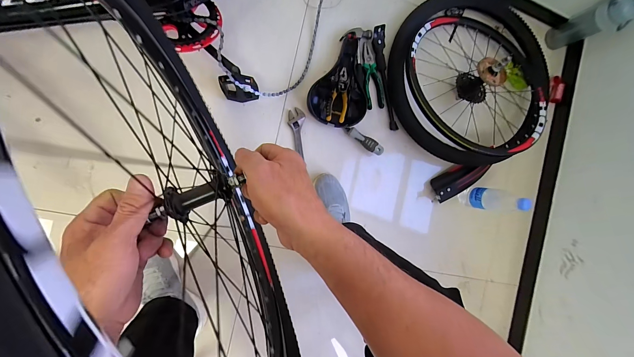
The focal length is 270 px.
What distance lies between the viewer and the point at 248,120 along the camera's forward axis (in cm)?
72.6

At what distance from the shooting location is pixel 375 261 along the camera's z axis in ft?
0.767

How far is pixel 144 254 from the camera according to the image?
281 mm

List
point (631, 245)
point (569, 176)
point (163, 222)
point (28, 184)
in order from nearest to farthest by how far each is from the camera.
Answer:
point (163, 222) < point (28, 184) < point (631, 245) < point (569, 176)

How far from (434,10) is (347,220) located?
2.244ft

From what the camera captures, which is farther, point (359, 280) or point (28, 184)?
point (28, 184)

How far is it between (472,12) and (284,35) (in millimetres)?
621

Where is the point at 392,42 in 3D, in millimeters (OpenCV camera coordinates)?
(224, -402, 788)

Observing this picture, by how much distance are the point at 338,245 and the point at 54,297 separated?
7.25 inches

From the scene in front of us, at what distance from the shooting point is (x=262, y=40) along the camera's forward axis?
72.5 cm

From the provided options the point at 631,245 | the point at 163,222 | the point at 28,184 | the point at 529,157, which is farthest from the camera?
the point at 529,157

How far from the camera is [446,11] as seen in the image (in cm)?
82.7

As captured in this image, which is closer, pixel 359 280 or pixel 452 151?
pixel 359 280

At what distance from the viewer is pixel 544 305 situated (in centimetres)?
88.6

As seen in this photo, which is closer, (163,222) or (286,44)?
(163,222)

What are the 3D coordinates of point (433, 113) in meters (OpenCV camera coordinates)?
(0.306, -0.171, 0.701)

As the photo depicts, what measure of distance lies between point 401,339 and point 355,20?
79.7cm

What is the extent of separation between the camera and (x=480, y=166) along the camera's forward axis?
0.835m

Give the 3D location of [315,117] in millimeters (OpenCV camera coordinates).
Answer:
(-5, -167, 729)

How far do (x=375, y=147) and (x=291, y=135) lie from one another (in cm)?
24.2

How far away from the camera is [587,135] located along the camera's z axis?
2.751ft

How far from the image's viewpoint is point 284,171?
254 millimetres

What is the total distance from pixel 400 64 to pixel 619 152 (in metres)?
0.634
